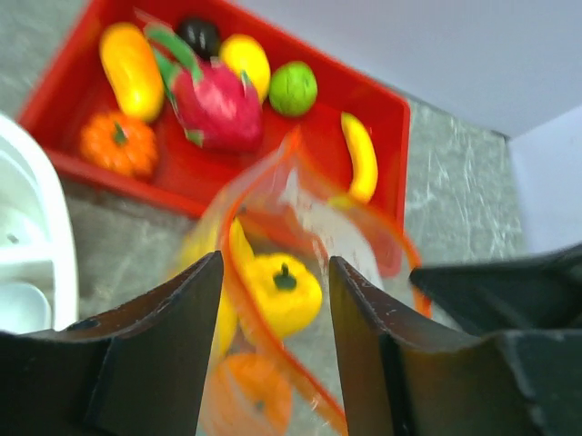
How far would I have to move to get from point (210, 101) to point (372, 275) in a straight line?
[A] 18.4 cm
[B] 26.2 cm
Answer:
[B] 26.2 cm
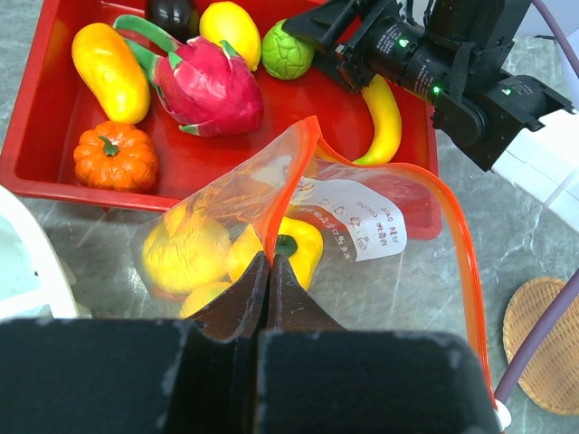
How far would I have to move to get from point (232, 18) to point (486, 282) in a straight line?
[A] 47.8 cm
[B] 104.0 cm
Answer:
[A] 47.8 cm
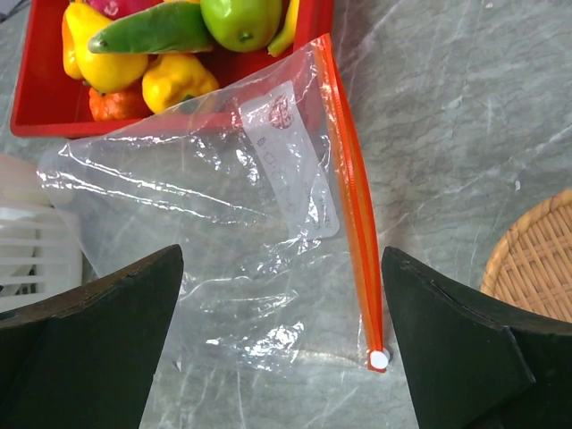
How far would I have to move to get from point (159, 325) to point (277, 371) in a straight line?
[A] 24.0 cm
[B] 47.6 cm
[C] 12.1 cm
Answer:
[A] 24.0 cm
